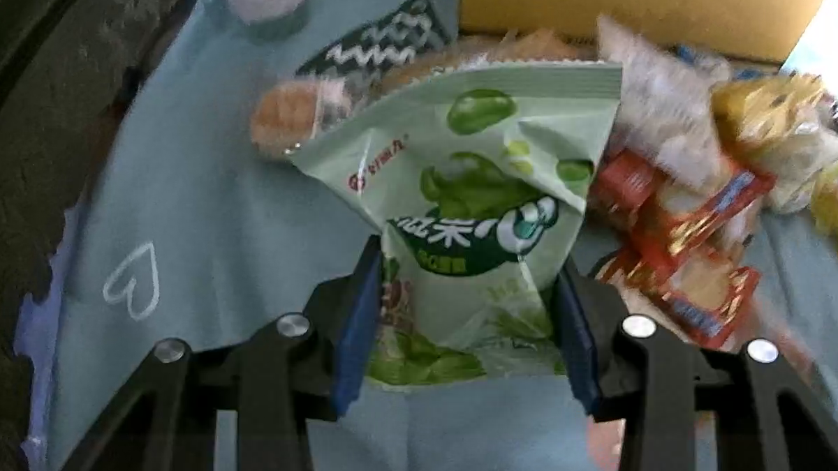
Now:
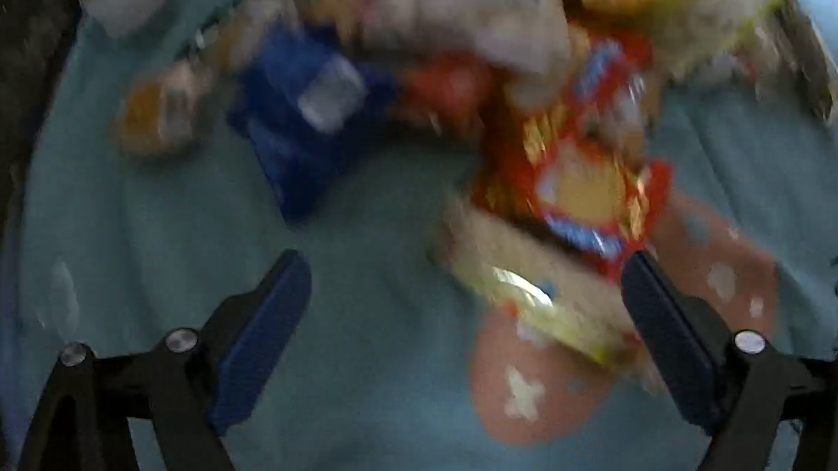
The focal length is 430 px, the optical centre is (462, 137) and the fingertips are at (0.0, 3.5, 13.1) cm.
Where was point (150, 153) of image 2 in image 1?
[286, 155]
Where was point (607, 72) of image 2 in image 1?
[737, 195]
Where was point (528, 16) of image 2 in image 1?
[696, 140]
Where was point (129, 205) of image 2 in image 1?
[246, 198]
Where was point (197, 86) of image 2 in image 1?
[354, 106]
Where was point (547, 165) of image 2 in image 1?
[681, 260]
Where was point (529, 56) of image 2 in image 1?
[691, 173]
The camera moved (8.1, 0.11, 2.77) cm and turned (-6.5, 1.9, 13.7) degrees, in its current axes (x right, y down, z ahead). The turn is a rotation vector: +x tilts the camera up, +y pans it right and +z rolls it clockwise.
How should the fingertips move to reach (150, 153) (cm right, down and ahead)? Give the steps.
Match in image 1: (286, 155)
Lens distortion: too large to triangulate
Depth by eye ≈ 21.2 cm
Right of the camera ≈ -19.1 cm
Down from the camera ≈ 1.0 cm
From the fingertips = (right, down, depth) - fingertips = (-19.1, 1.0, 21.2) - (0.0, 3.5, 13.1) = (-19.1, -2.5, 8.1) cm
Between the fingers? no
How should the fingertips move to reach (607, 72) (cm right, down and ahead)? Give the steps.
Match in image 1: (737, 195)
Lens distortion: too large to triangulate
Depth by eye ≈ 17.2 cm
Right of the camera ≈ 6.1 cm
Down from the camera ≈ -2.7 cm
From the fingertips = (right, down, depth) - fingertips = (6.1, -2.7, 17.2) - (0.0, 3.5, 13.1) = (6.1, -6.2, 4.1) cm
Between the fingers? no
